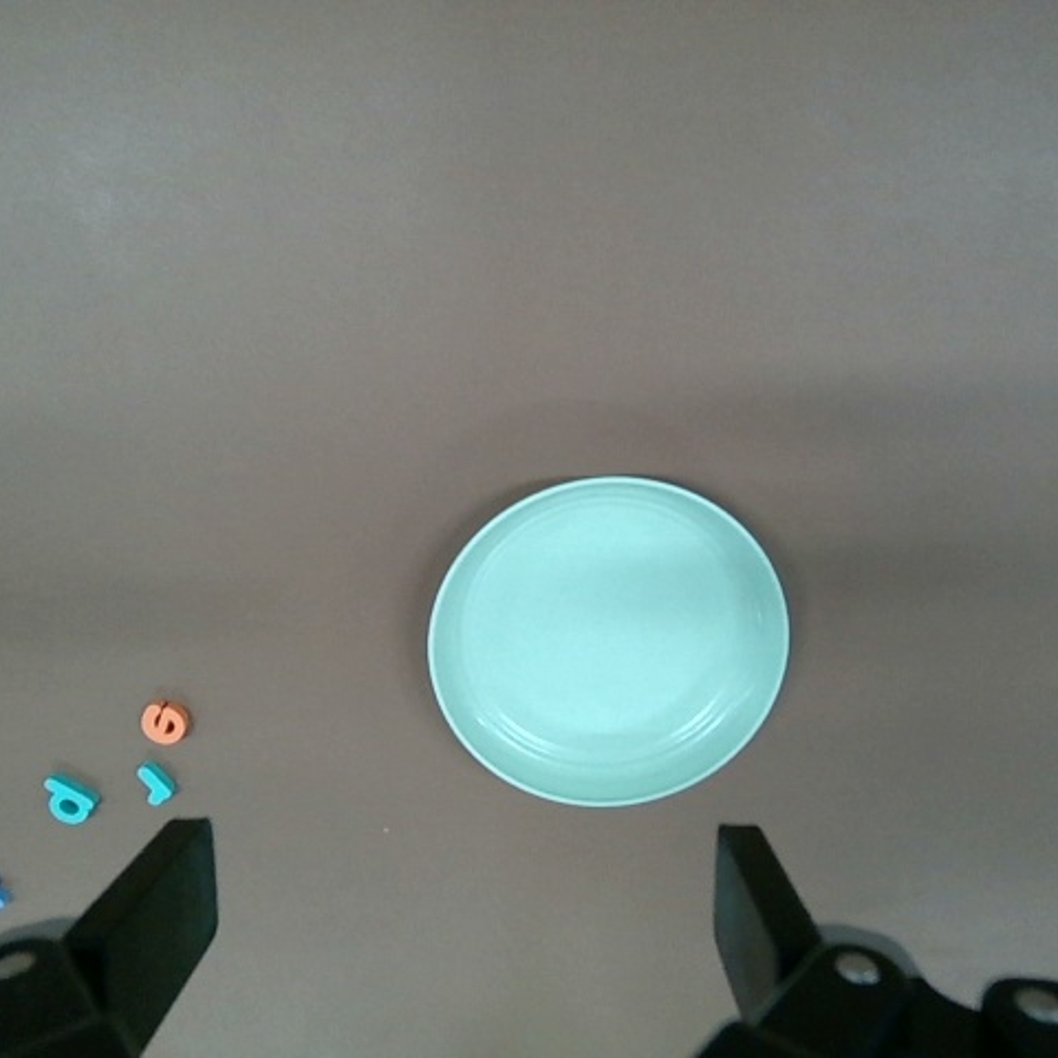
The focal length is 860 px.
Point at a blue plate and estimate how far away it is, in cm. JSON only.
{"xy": [609, 633], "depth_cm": 48.9}
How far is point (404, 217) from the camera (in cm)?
42.9
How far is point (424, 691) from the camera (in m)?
0.505
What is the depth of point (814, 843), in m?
0.536
